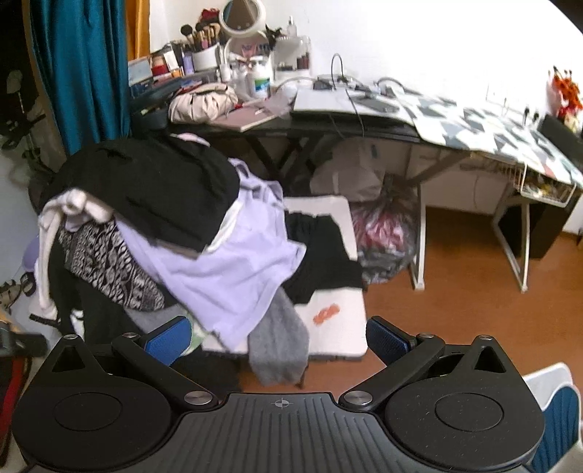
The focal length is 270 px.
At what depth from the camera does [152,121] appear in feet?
2.70

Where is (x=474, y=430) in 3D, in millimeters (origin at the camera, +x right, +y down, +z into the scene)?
(41, 37, 37)

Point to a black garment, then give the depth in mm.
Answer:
(153, 189), 458 mm

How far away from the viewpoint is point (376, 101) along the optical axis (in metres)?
0.76

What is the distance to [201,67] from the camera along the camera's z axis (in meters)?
0.90

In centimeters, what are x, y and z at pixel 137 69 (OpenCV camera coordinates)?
(-54.4, -71.5, 76.8)

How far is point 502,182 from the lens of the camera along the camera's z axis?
121.8 cm

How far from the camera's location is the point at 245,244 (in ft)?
1.87

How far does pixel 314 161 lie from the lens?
1.28 meters

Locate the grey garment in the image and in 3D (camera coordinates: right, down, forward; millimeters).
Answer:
[279,345], at (3, 180, 514)

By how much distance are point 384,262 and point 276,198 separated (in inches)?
24.53

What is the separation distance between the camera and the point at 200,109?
0.75m

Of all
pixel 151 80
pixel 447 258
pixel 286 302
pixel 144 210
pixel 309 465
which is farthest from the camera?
pixel 447 258

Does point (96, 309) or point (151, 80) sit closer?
point (96, 309)

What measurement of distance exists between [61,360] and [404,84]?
143.9 centimetres

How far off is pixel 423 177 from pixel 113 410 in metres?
1.32

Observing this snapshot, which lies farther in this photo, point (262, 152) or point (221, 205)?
point (262, 152)

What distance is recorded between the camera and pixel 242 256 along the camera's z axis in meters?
0.55

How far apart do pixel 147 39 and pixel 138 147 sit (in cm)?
77.7

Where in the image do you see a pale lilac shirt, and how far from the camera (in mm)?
(236, 269), 545 mm
